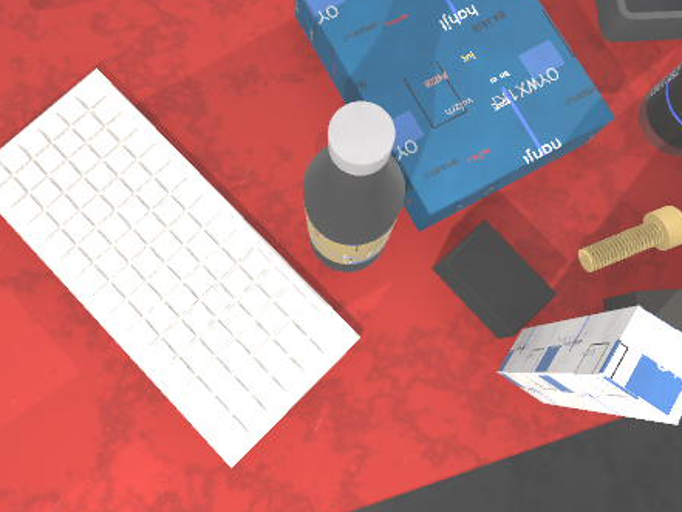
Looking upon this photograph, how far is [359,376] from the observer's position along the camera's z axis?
504 mm

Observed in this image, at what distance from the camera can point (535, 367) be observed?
0.418 meters

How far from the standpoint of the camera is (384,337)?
50.9 centimetres

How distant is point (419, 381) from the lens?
0.505 meters

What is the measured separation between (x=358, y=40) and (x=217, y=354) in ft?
0.831

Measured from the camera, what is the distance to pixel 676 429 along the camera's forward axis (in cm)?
137.1

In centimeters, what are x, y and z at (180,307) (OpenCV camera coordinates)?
(-11.9, 3.7, 49.3)

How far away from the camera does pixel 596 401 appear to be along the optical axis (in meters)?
0.376

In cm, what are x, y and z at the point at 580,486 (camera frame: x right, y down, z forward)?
(47.7, 45.7, 134.9)

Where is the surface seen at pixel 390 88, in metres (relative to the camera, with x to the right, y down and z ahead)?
(0.036, -0.122, 0.479)

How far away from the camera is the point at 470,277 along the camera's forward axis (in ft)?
1.548

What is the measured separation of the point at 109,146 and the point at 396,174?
0.850 feet

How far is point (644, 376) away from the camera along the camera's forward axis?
0.313 m

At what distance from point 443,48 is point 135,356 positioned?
320mm

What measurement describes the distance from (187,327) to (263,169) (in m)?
0.137

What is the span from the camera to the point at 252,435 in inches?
19.00
